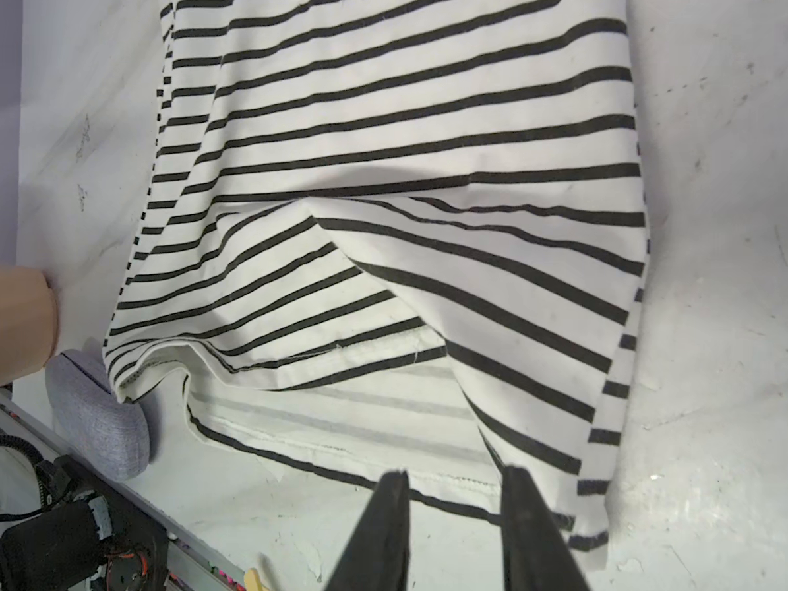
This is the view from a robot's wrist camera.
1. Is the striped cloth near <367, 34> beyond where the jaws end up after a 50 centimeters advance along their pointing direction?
No
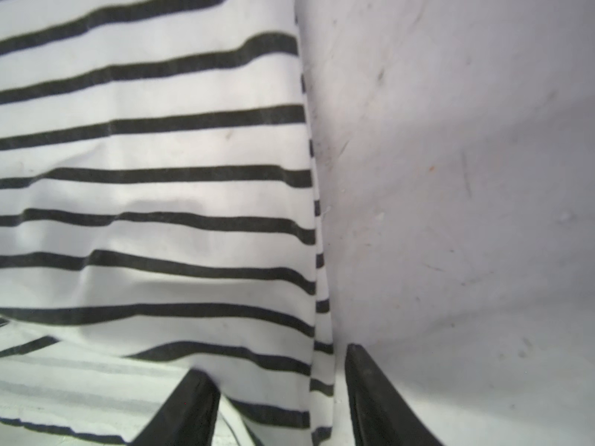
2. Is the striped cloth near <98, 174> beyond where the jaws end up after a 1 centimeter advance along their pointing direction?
Yes
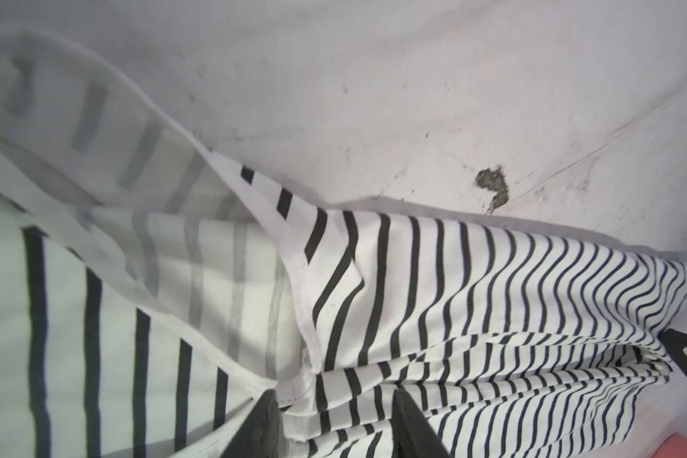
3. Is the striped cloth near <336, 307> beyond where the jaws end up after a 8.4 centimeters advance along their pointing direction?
No
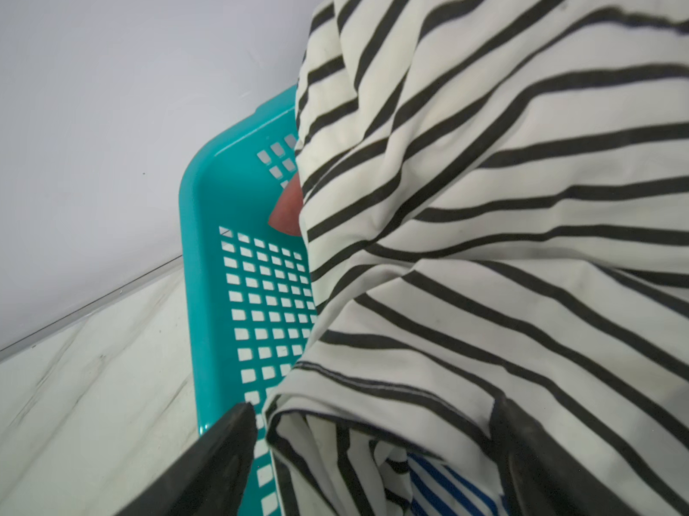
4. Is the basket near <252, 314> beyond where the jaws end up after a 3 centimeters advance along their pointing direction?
Yes
